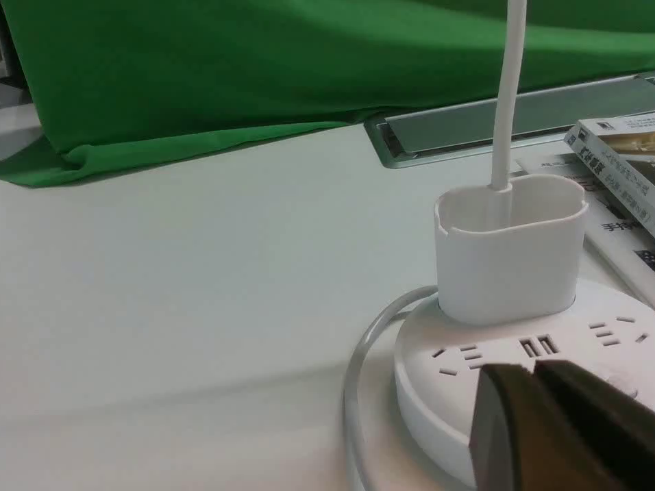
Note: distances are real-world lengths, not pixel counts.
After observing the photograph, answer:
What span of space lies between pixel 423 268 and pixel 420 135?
0.214 meters

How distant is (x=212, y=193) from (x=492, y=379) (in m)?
0.462

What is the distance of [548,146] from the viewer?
538mm

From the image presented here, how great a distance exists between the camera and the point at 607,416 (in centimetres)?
9.6

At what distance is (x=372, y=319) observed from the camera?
375 millimetres

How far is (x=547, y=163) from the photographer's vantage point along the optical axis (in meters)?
0.511

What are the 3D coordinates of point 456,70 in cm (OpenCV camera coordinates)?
(13.0, -17.8, 63.9)

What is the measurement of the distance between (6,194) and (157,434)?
0.402 metres

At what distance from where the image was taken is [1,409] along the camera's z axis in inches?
13.80

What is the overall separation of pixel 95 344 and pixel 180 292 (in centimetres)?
6.6

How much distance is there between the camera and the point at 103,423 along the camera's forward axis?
331 mm

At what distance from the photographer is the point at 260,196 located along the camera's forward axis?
53.1 centimetres

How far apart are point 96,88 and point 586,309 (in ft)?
1.673

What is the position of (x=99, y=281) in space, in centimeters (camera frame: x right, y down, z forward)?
(-16.9, 2.6, 45.0)

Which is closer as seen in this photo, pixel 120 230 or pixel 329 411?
pixel 329 411

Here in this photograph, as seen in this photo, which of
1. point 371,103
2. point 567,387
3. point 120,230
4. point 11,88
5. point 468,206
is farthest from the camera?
point 11,88

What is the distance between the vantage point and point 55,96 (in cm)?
61.6

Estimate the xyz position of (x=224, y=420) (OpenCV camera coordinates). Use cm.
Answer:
(-5.4, 9.2, 32.2)

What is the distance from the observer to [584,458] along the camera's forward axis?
8.7cm

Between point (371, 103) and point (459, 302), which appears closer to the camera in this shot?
point (459, 302)

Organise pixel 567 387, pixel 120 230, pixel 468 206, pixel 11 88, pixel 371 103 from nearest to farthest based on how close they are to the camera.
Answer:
1. pixel 567 387
2. pixel 468 206
3. pixel 120 230
4. pixel 371 103
5. pixel 11 88

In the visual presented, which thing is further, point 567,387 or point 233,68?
point 233,68

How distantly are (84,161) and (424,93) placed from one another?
0.357 metres
